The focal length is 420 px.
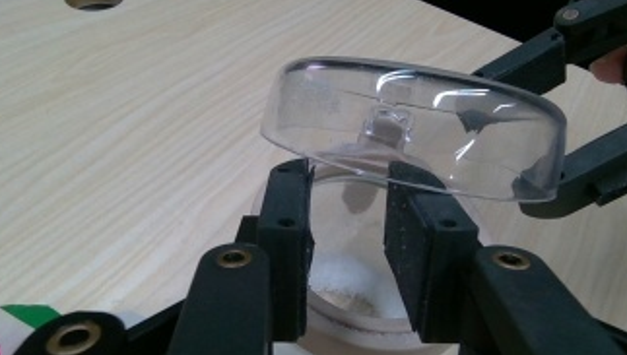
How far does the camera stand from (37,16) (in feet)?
1.195

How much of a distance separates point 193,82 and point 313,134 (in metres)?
0.253

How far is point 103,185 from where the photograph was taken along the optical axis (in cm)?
25.0

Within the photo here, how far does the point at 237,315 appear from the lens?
2.38 inches

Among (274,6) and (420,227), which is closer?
(420,227)

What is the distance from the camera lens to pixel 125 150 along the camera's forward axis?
0.890ft

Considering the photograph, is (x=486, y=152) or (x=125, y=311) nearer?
(x=486, y=152)

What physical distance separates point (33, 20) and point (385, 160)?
15.12 inches

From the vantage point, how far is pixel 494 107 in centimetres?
9.3

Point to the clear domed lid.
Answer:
[414, 125]

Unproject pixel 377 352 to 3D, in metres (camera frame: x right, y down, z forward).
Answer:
(0.017, 0.046, 0.108)

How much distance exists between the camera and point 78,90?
30.5cm

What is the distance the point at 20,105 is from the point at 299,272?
0.292m

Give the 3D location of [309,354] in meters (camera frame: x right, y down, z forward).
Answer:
(-0.001, 0.054, 0.126)

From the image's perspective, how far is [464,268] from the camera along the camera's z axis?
3.10 inches

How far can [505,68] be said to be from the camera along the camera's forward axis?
156mm

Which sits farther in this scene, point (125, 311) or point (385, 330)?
point (125, 311)

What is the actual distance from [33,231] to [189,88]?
0.484ft
